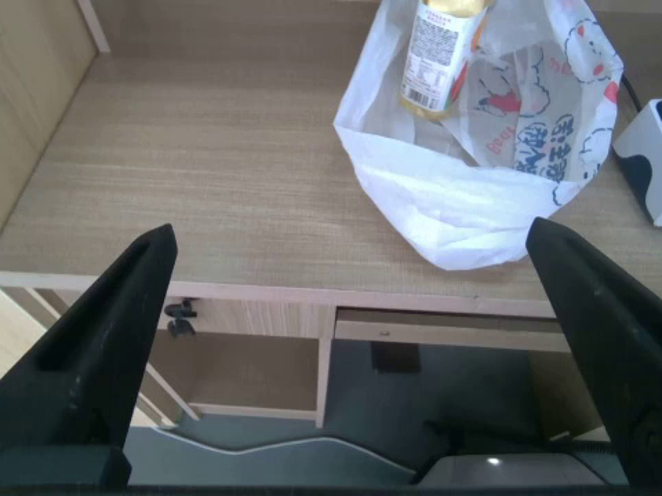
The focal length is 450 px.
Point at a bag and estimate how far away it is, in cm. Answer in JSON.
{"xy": [487, 152], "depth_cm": 47.3}
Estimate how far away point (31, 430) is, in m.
0.069
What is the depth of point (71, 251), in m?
0.408
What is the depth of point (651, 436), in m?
0.082
